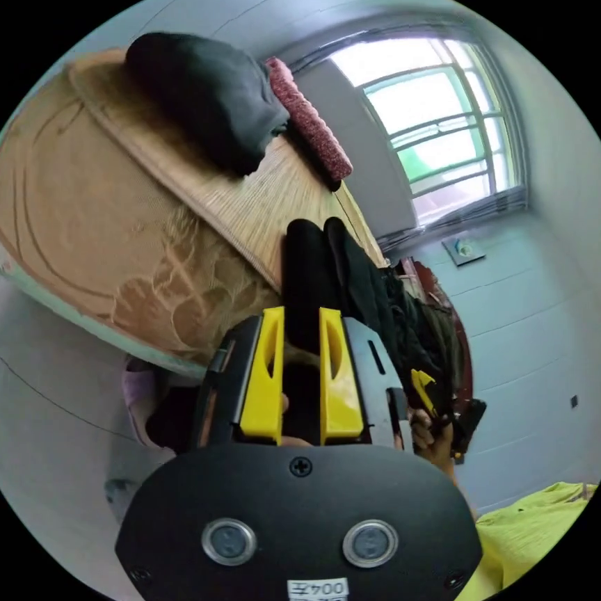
Question: Could you estimate how much farther the spot at pixel (227, 297) is from the camera than the spot at pixel (221, 468) in centimeters?
Answer: By about 17.7 centimetres.

Question: Camera distance of the spot at pixel (407, 164) in centimeters?
Answer: 216.7 centimetres.

Question: What depth would a depth sensor at the camera report for the spot at pixel (159, 321) in centimeters?
Answer: The spot at pixel (159, 321) sits about 20.1 centimetres away.

Question: Compute the norm of the vector from the spot at pixel (221, 468) to the spot at pixel (167, 236). I need it in centimeters.
Answer: My estimate is 19.4 centimetres.

Question: How far away from the viewer does the spot at pixel (251, 190) sit in centimeters?
Answer: Roughly 27.0 centimetres.

Question: Can you estimate how far the spot at pixel (414, 232) is from the spot at pixel (251, 190) in centimeters?
Answer: I'd say 325.3 centimetres.

Question: Give me the depth of the spot at pixel (167, 236). I need it in centimeters.
Answer: Maybe 15.9 centimetres.

Question: Depth reading at the spot at pixel (414, 232) in centimeters?
Answer: I'd say 274.7 centimetres.

